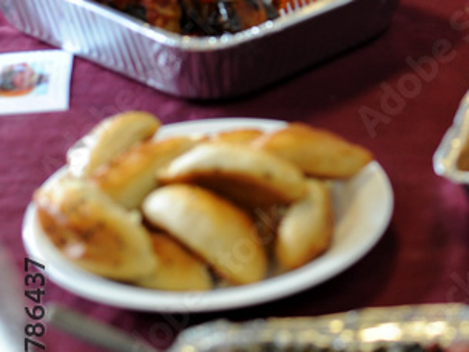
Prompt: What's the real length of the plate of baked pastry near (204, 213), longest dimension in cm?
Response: 22 centimetres.

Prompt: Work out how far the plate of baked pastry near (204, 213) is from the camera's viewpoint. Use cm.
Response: 134 centimetres.

